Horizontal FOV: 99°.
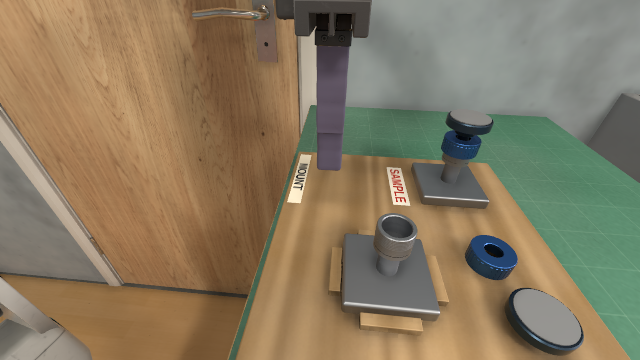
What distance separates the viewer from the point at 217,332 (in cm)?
102.9

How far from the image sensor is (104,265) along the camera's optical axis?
3.582 feet

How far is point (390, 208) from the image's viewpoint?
320 millimetres

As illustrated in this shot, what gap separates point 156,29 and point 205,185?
0.407 meters

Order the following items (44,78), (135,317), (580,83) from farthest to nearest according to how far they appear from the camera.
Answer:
(135,317) → (44,78) → (580,83)

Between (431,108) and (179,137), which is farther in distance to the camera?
(179,137)

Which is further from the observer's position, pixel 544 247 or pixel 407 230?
pixel 544 247

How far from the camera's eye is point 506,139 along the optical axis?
49.0cm

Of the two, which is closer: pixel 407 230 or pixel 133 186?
pixel 407 230

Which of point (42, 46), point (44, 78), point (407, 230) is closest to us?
point (407, 230)

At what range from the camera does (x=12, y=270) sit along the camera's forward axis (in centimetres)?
120.5

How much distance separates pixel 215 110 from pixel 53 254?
1.033 meters

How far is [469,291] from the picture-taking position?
0.236 meters

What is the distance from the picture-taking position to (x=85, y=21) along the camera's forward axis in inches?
22.60

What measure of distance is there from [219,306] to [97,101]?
2.749 feet

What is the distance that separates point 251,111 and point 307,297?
0.526m

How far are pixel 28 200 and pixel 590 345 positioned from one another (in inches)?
54.29

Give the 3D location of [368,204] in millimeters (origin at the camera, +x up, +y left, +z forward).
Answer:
(-29, -57, 325)

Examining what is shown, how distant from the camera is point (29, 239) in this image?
1.054 meters

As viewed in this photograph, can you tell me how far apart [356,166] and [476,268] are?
0.638 feet

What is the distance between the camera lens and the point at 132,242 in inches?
39.67

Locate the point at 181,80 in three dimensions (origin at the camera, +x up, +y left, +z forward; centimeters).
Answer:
(22.8, 31.7, 62.9)

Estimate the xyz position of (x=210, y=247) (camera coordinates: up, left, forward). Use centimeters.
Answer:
(-24.1, 39.1, 98.2)
